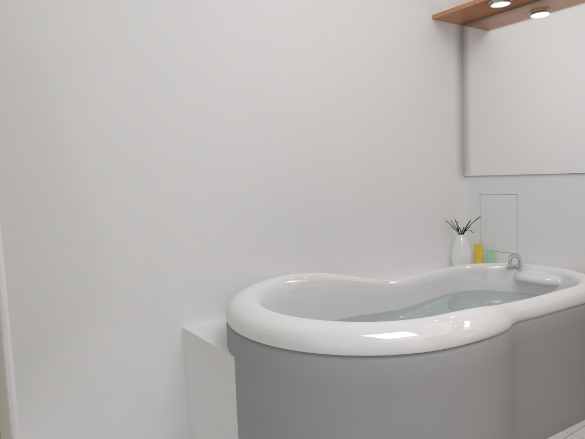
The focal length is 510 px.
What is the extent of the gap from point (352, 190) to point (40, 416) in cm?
165

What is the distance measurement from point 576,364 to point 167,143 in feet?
6.26

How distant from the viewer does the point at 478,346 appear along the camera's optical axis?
1.50 m

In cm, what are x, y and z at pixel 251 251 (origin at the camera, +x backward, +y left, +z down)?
(-224, 18, 14)

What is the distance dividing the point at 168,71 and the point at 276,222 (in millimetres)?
791

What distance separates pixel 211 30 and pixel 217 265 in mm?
978

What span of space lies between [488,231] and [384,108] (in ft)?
3.19

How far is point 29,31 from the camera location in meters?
1.71

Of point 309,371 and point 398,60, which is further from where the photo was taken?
point 398,60

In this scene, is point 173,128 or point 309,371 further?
point 173,128

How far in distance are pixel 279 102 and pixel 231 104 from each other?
0.25m

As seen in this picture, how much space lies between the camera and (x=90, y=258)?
1.86 meters

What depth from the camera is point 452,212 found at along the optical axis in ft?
9.90

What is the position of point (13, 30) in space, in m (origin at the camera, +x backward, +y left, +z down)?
(-1.69, 0.93, -0.63)

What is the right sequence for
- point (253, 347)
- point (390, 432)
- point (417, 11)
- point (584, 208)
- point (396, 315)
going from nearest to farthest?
point (390, 432) → point (253, 347) → point (396, 315) → point (584, 208) → point (417, 11)

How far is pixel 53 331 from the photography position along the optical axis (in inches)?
70.8

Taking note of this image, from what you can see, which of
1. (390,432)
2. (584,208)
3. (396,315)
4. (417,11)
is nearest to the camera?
(390,432)

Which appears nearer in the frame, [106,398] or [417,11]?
[106,398]

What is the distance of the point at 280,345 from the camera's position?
1498 millimetres

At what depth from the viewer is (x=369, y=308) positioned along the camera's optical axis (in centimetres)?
236

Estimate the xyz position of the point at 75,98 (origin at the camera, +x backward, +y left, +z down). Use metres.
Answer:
(-1.81, 0.77, -0.43)

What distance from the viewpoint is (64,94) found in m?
1.78

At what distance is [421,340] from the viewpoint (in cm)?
142
